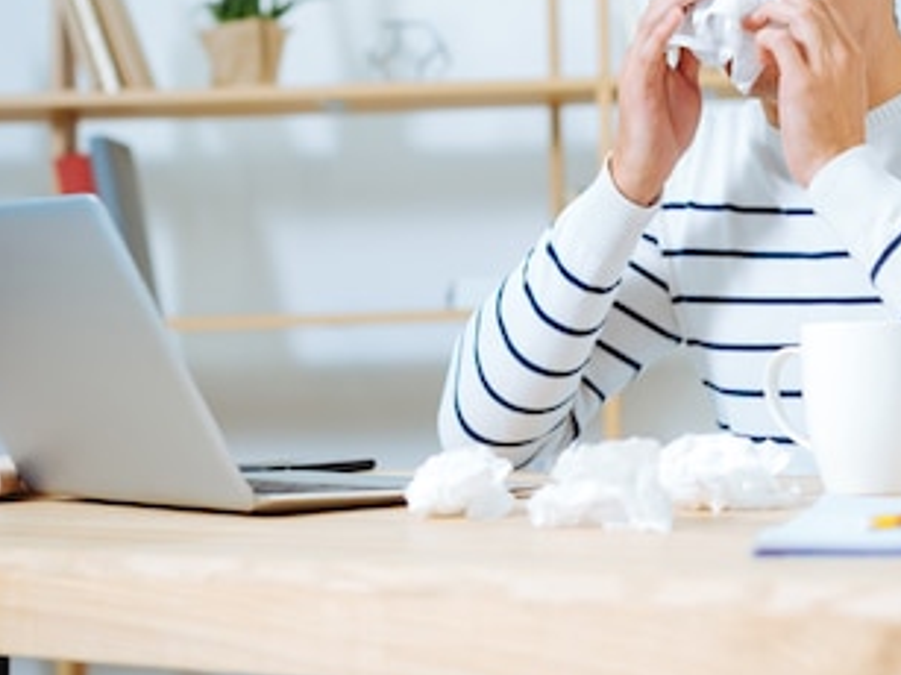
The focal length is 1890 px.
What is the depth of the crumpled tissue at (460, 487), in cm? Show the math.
Edge pixels: (405, 493), (514, 494)
Real size ≈ 5.5 cm
Size in pixels = sqrt((514 - 405)^2 + (494 - 493)^2) = 109 px
Depth = focal length * real size / size in pixels = 1890 * 5.5 / 109 = 95.4 cm
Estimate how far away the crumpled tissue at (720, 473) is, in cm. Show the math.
Edge pixels: (656, 477), (789, 473)
Real size ≈ 6.8 cm
Size in pixels = sqrt((789 - 656)^2 + (477 - 473)^2) = 133 px
Depth = focal length * real size / size in pixels = 1890 * 6.8 / 133 = 96.6 cm
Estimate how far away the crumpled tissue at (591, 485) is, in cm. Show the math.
Edge pixels: (527, 503), (673, 509)
Real size ≈ 6.8 cm
Size in pixels = sqrt((673 - 527)^2 + (509 - 503)^2) = 146 px
Depth = focal length * real size / size in pixels = 1890 * 6.8 / 146 = 88.0 cm
